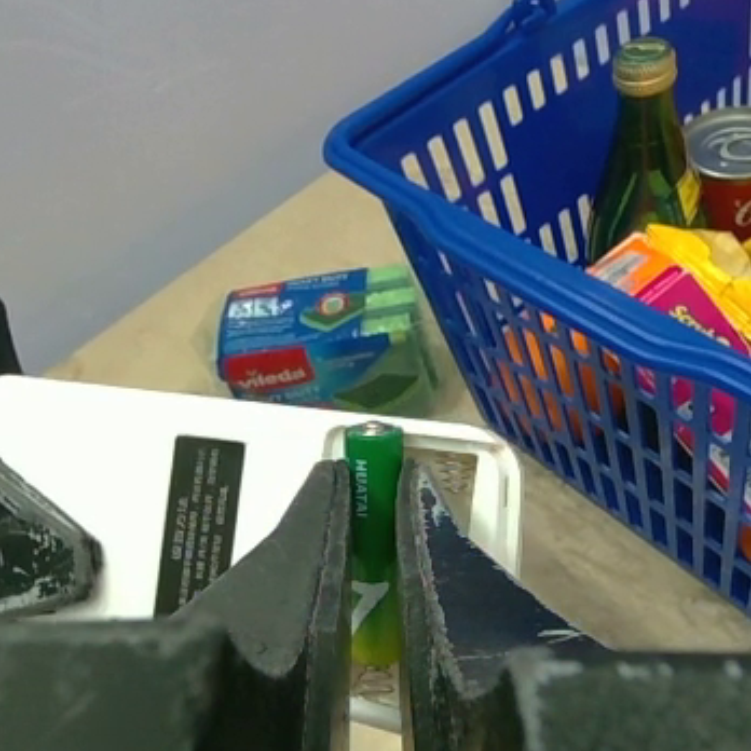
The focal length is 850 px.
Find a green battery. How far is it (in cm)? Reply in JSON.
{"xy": [374, 447], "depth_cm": 13.9}
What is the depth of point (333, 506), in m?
0.12
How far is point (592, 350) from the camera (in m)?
0.32
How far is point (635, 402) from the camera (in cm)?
32.5
